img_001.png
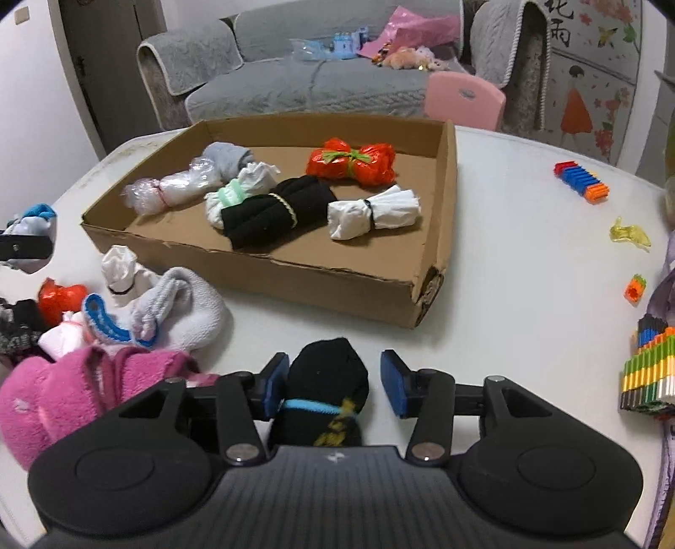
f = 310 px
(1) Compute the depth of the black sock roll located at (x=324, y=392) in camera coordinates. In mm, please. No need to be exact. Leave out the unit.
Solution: 114
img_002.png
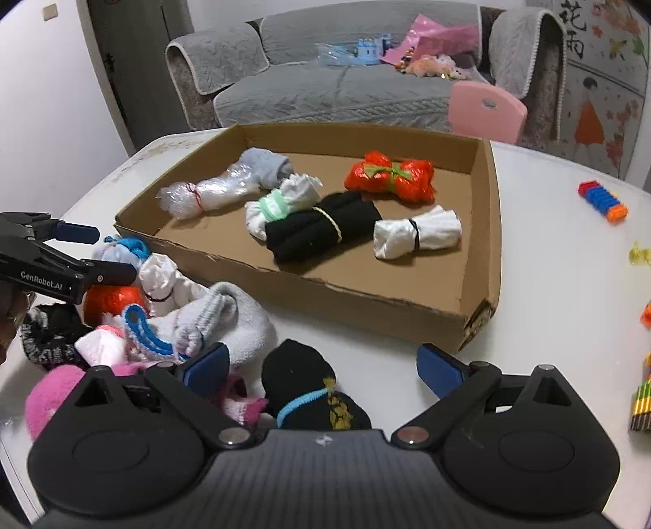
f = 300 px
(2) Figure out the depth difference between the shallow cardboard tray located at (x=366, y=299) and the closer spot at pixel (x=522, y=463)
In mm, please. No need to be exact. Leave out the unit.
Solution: 110
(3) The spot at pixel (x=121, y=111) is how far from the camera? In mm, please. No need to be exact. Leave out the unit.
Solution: 1847
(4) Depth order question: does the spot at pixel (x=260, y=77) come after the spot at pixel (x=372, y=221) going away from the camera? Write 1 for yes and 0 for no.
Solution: 1
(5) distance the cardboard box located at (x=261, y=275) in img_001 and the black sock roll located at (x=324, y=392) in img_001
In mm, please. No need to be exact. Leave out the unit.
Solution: 84
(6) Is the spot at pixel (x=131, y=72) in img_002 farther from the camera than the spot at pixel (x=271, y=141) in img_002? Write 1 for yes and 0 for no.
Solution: 1
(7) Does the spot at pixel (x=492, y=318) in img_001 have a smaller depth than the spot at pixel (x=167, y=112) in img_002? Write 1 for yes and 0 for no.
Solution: 1
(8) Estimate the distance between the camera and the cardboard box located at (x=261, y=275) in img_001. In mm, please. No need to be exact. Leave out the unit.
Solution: 174
